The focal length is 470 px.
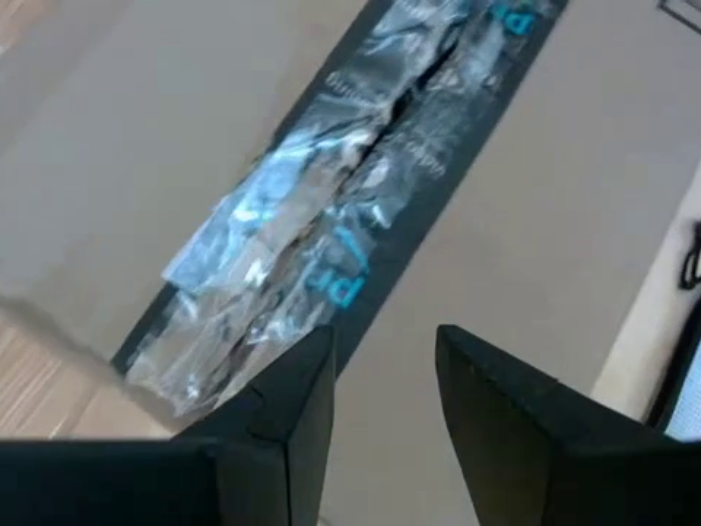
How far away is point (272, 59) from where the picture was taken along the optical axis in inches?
12.07

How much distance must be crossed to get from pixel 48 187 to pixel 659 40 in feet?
1.476

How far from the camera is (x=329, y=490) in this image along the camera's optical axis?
11.02 inches

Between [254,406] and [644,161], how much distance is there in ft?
1.260

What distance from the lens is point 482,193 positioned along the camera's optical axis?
326 mm

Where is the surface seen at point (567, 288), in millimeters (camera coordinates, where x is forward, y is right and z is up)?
(328, 151, -18)

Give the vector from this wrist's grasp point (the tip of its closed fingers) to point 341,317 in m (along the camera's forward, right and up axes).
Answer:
(0.184, -0.016, -0.014)

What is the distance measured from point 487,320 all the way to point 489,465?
24.6cm

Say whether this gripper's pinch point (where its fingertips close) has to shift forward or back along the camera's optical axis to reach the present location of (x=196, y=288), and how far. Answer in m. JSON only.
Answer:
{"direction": "forward", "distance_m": 0.168}

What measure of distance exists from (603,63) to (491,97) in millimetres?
102

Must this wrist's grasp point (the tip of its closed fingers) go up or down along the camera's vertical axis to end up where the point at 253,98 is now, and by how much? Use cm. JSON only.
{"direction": "up", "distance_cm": 12.4}

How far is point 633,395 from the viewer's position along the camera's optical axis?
326 millimetres

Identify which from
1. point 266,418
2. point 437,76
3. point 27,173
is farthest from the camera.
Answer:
point 437,76

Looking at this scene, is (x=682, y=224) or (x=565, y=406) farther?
(x=682, y=224)

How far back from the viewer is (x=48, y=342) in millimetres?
259

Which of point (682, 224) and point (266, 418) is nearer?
point (266, 418)

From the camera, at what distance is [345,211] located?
302 mm

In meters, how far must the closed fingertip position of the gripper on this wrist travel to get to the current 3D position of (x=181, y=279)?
0.200

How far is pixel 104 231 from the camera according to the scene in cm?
27.2

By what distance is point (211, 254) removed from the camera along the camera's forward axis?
0.282 m

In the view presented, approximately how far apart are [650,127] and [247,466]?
0.416 metres

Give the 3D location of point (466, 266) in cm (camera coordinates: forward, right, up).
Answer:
(31.7, 7.8, -0.2)

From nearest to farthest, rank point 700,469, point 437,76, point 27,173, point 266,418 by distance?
point 700,469
point 266,418
point 27,173
point 437,76

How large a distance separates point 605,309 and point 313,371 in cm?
31.4

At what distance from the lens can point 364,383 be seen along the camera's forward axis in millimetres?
294

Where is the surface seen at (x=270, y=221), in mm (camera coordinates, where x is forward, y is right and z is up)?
(291, -49, 26)

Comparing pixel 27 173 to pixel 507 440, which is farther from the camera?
pixel 27 173
